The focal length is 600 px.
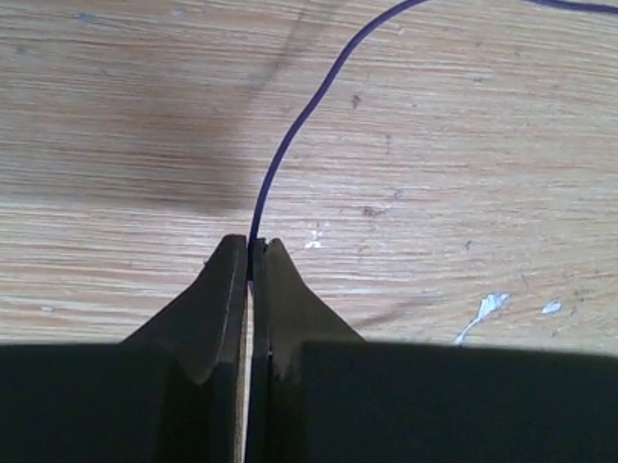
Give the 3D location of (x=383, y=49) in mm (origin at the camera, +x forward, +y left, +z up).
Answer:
(149, -18, 45)

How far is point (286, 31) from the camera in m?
0.139

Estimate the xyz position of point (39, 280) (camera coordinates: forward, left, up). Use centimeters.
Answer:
(15.5, 7.2, -1.3)

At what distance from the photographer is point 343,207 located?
16.9 cm

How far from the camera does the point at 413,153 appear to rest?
167 millimetres

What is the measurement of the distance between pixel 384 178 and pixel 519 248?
56 millimetres

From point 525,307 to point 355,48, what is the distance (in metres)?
0.113

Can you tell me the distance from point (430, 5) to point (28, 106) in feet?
0.326

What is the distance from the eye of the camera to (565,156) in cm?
18.1

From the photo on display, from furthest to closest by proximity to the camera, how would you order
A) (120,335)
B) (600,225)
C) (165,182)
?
1. (600,225)
2. (120,335)
3. (165,182)

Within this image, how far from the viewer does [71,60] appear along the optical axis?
0.129 metres

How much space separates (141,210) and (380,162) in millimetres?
65

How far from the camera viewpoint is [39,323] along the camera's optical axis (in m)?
0.162

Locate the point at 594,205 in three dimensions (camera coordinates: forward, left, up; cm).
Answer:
(19.4, -8.8, 0.8)

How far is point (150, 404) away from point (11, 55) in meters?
0.117

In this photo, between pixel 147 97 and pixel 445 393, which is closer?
pixel 445 393

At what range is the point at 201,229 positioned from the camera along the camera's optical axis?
0.528ft

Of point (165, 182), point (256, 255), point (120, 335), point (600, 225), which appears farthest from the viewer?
point (600, 225)

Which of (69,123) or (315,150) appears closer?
(69,123)

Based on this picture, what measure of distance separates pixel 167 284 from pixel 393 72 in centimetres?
8.4

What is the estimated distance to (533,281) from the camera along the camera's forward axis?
8.06 inches

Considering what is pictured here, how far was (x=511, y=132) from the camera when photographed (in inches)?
6.77

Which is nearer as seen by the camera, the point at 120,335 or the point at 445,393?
the point at 445,393
